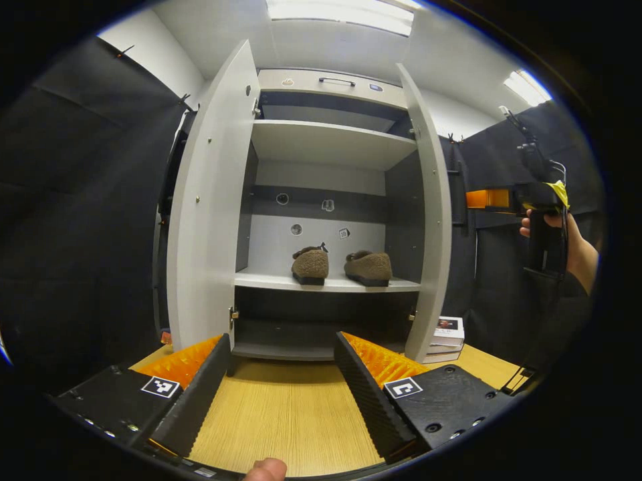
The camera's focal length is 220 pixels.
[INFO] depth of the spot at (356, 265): 542 mm
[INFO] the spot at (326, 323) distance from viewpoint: 689 mm
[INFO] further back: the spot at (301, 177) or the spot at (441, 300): The spot at (301, 177)
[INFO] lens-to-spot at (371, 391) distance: 75 mm
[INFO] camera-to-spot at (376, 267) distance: 481 mm
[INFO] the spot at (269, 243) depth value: 730 mm
